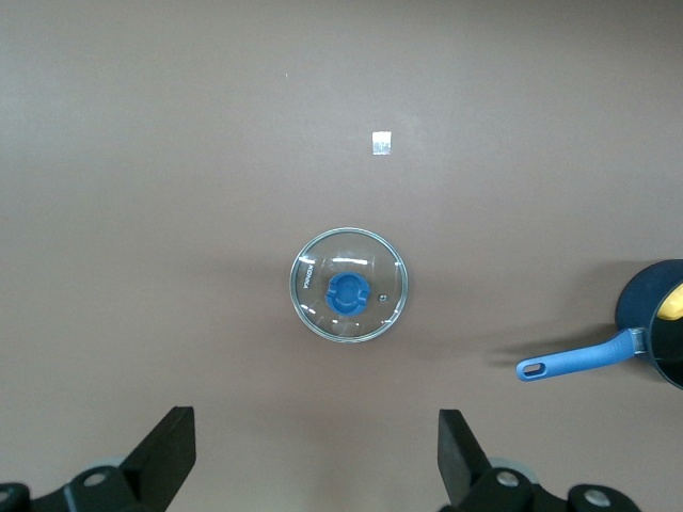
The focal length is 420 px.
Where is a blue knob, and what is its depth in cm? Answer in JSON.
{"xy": [347, 296], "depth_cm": 56.5}
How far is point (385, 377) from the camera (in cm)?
62.9
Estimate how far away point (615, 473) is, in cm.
63.4
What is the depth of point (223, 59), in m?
0.563
